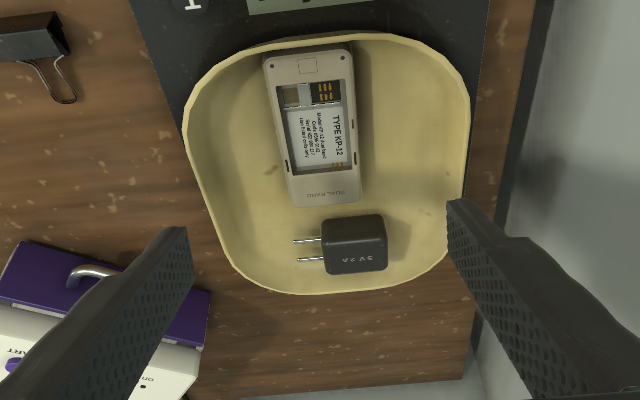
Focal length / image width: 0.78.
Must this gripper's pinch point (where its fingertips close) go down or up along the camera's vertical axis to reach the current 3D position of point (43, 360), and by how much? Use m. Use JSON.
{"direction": "down", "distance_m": 0.021}

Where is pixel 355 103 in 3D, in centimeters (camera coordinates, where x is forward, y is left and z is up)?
(25.9, -1.8, 5.0)

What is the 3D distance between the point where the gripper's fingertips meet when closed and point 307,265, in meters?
0.160

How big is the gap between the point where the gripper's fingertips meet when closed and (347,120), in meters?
0.087

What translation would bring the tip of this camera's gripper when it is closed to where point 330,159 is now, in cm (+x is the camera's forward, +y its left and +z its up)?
(8.1, -0.7, 4.0)

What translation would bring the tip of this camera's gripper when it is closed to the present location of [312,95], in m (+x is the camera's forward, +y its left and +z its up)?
(0.051, 0.003, 0.070)

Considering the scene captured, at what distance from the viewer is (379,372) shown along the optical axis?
535 millimetres

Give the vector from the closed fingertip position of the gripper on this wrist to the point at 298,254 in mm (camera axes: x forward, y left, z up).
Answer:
(153, 15, -23)

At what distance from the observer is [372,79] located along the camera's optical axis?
26.3 centimetres

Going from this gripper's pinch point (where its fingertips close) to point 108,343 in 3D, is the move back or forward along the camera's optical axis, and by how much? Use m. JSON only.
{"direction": "back", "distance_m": 0.077}

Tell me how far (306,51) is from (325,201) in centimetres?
9.9

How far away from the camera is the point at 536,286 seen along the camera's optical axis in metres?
0.126

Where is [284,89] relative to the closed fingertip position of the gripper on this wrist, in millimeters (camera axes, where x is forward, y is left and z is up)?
(47, 17, 73)

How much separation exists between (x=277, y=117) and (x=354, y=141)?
0.146 feet

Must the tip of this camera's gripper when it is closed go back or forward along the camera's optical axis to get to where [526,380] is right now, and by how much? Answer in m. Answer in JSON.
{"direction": "back", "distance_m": 0.083}

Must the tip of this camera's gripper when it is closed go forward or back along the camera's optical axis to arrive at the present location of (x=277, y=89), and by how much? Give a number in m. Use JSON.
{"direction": "forward", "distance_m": 0.047}

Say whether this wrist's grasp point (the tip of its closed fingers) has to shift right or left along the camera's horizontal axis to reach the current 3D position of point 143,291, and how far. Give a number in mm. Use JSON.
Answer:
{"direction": "left", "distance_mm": 54}

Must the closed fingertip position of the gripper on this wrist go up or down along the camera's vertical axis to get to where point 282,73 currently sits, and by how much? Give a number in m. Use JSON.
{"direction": "up", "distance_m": 0.078}

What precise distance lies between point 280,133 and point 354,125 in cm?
4.0

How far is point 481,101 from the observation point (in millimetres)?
300
